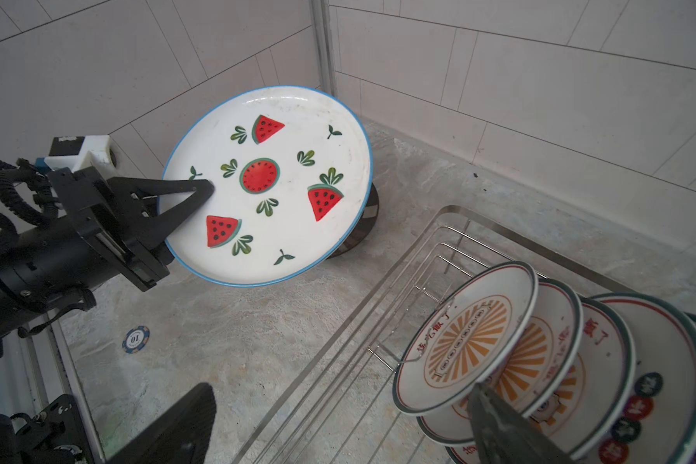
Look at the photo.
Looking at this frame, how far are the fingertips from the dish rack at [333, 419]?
27.5 cm.
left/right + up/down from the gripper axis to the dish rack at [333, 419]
Left by 0.5 cm; down by 23.7 cm.
